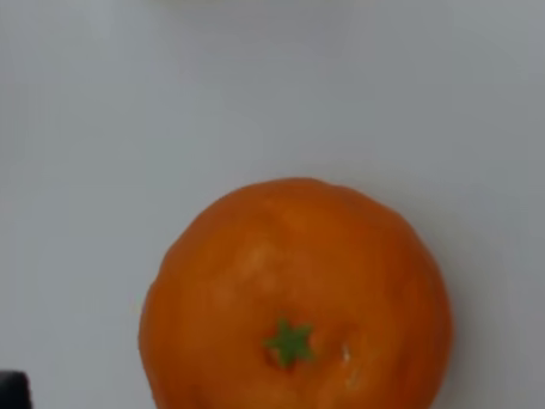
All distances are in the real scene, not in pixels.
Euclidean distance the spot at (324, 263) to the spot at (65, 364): 0.102 m
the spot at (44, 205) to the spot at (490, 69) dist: 0.134 m
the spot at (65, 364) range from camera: 0.213 m
